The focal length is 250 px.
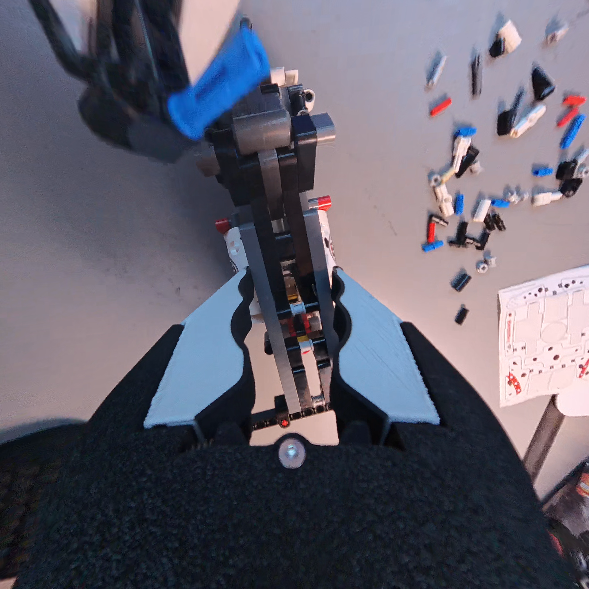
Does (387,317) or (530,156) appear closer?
(387,317)

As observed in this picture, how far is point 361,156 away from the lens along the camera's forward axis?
186 millimetres

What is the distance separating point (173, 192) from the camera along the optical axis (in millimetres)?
178

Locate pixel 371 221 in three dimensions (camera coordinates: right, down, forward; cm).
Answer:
(6.2, -5.9, 20.0)

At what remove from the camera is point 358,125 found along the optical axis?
0.180 m

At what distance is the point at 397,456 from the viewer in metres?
0.051

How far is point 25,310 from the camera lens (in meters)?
0.187

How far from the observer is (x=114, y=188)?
17.3 centimetres

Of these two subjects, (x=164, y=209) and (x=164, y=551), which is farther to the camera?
(x=164, y=209)

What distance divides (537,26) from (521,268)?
177mm

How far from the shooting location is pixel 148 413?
63 mm

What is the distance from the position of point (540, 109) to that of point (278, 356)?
262mm

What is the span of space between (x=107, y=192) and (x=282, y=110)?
144 millimetres

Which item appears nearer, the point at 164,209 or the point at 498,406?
the point at 164,209

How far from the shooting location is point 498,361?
25.0cm

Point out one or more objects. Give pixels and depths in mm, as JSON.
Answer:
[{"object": "partly built lego chassis", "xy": [286, 204], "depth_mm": 124}, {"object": "grey table", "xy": [79, 255], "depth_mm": 181}, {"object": "white sticker sheet", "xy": [548, 337], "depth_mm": 245}]

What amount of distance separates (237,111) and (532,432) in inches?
16.41

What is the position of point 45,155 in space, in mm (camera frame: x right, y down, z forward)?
(-165, -92, 163)
